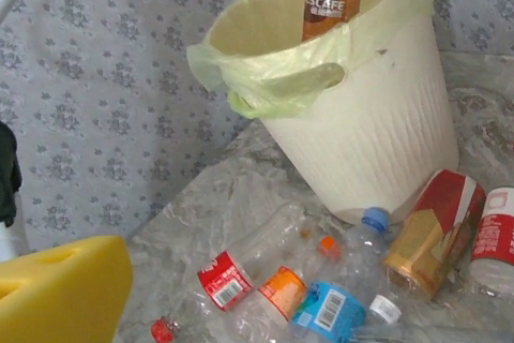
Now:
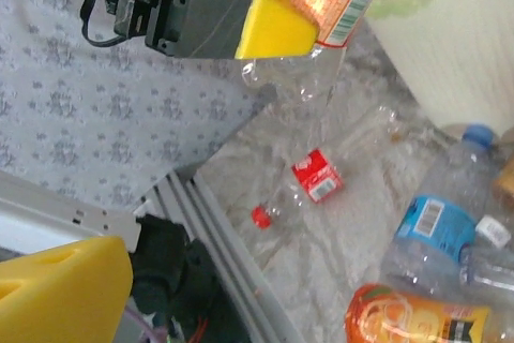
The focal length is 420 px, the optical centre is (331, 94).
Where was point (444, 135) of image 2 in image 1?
[340, 221]
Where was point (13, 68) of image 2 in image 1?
out of view
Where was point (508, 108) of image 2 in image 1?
[391, 192]
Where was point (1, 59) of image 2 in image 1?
out of view
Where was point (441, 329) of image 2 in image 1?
out of view
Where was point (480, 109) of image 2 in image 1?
[367, 194]
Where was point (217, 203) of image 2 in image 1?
hidden
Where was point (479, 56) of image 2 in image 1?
[359, 148]
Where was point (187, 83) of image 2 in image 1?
[77, 187]
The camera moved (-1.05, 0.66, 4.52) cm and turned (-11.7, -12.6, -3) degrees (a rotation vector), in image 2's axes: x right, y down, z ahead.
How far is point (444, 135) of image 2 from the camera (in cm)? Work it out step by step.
In image 1: (340, 221)
Lens distortion: small
Without the rotation = (340, 221) rotated by (11.7, 12.6, 3) degrees = (428, 136)
Disparity in x = 428 − 444 = -16 px
Pixels from centre = 428 − 331 = 97 px
Depth = (focal length × move right − pixels from centre × move ahead) / disparity = (420 × (-1.05) − 97 × 4.52) / (-16) = (-441 − 438.44) / (-16) = -879.44 / (-16) = 55.0 cm
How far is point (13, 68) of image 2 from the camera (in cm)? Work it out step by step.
In image 1: out of view, so can't triangulate
Estimated depth ≈ 61.9 cm
